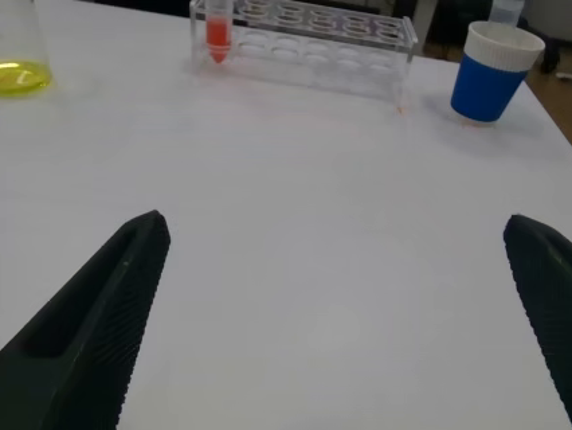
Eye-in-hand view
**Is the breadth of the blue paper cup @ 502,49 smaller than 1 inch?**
no

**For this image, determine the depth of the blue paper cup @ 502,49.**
around 43.1 centimetres

